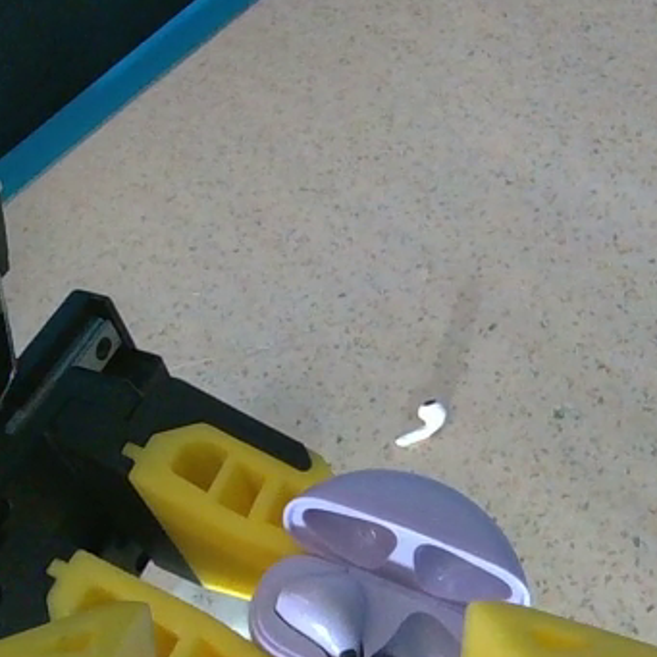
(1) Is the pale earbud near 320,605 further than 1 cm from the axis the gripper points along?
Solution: Yep
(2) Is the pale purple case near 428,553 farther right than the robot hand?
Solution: Yep
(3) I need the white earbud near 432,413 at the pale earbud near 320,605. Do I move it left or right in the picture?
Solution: Left
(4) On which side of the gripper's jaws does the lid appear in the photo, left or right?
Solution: Right
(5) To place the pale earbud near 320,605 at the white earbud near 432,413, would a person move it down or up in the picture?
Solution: Up
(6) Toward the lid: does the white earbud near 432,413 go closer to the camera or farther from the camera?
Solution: Closer
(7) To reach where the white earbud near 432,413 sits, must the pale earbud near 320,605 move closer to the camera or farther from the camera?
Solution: Farther
